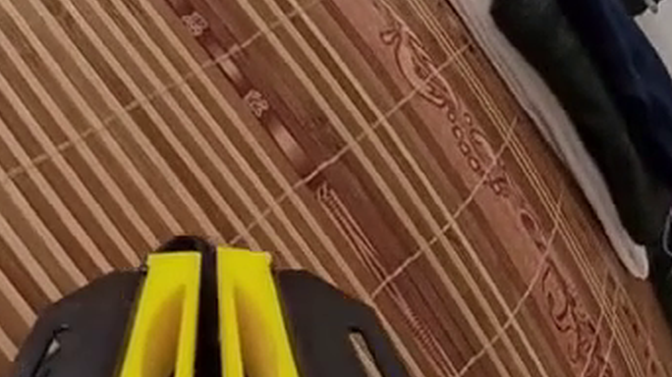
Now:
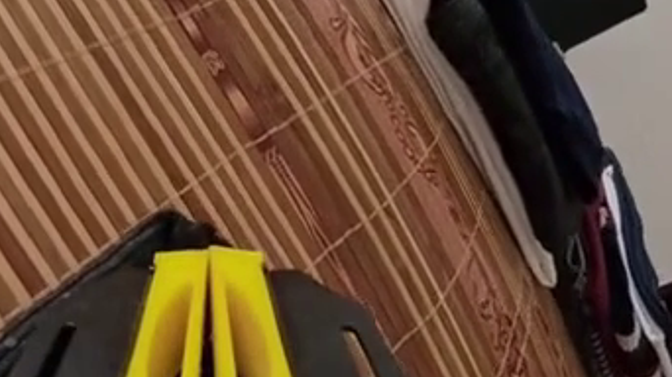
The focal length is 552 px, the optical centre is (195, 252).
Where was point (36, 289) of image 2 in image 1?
hidden
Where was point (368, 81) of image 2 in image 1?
[425, 95]
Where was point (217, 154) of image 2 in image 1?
[266, 199]
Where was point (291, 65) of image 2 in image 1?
[341, 92]
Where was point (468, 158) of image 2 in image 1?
[545, 153]
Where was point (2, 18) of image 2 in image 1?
[37, 99]
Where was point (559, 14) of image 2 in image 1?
out of view
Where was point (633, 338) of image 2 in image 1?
out of view
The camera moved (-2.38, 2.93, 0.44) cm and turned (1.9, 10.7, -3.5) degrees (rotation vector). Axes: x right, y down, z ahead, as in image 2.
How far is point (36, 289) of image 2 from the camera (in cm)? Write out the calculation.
Same point in image 1: hidden, so can't triangulate
Depth by eye: about 17.0 cm
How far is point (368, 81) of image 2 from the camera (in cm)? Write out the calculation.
Same point in image 1: (425, 95)
Lens distortion: too large to triangulate
Depth by eye: about 32.4 cm
